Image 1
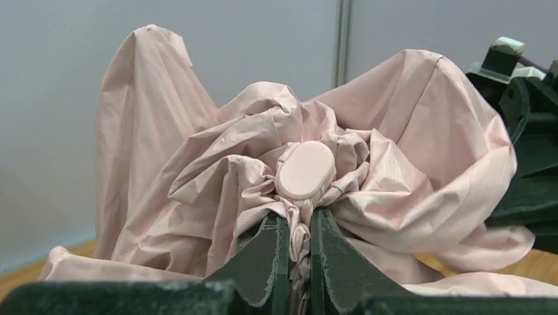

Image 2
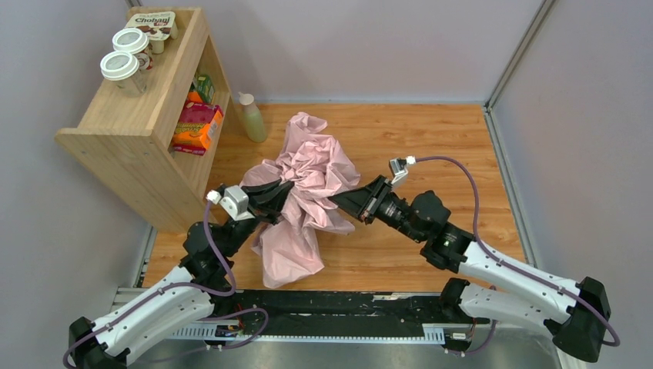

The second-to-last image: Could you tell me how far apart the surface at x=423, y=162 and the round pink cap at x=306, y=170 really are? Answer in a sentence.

The straight-line distance between the surface at x=423, y=162 and the round pink cap at x=306, y=170 is 7.0 centimeters.

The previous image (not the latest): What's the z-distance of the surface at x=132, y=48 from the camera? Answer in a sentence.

The photo places the surface at x=132, y=48 at a depth of 19.7 centimeters.

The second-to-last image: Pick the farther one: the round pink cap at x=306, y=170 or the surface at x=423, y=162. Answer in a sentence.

For the round pink cap at x=306, y=170 versus the surface at x=423, y=162, the deeper object is the surface at x=423, y=162.

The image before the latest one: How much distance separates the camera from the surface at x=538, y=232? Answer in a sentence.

The surface at x=538, y=232 has a depth from the camera of 18.0 centimeters.

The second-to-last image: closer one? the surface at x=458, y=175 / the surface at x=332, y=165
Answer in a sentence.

Between the surface at x=458, y=175 and the surface at x=332, y=165, the one closer to the camera is the surface at x=332, y=165.

